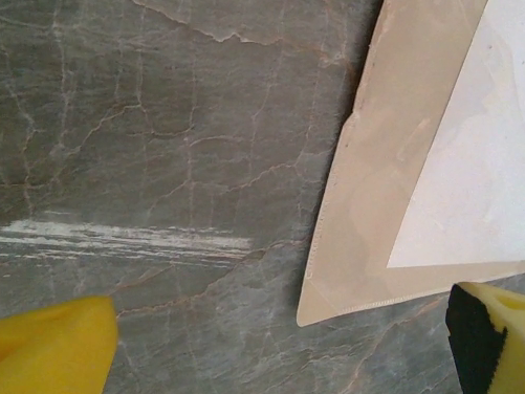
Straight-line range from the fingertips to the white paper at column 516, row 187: 20.6cm.
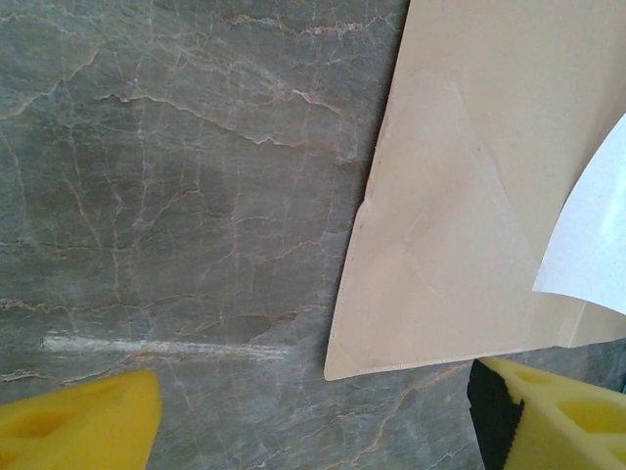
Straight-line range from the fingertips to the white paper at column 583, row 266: 30.8cm.
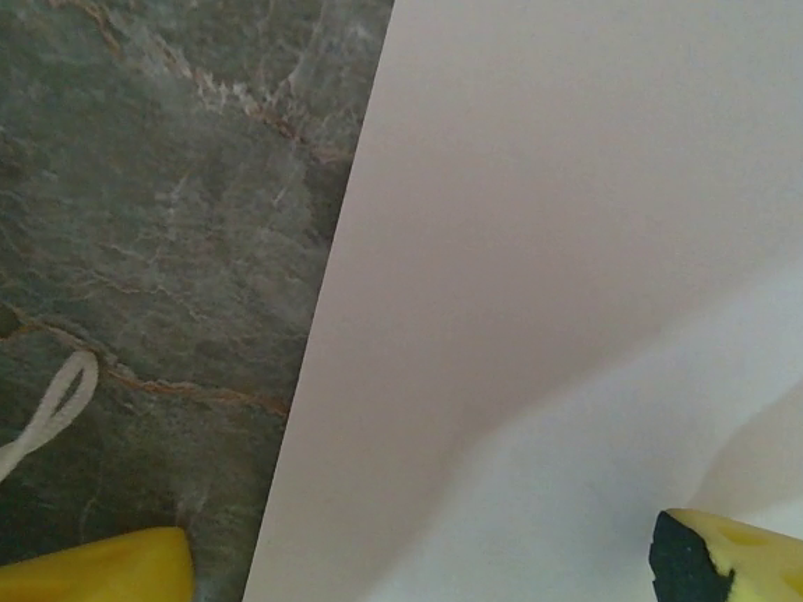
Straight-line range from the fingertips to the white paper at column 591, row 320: 4.7cm.
